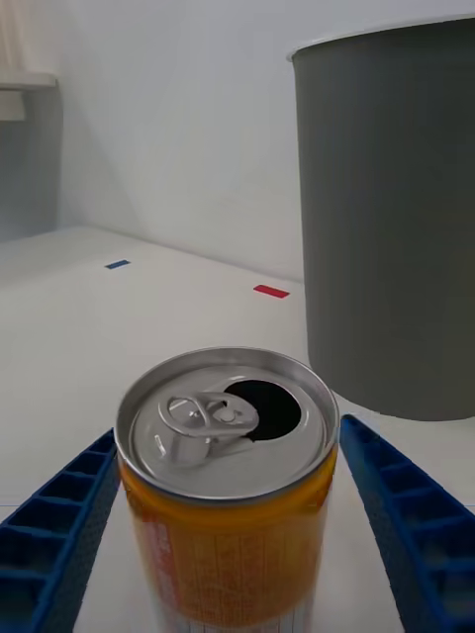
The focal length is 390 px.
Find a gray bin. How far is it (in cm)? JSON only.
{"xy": [386, 148], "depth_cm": 19.5}
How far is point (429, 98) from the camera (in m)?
0.174
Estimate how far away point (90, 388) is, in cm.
31.8
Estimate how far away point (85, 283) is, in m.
0.518
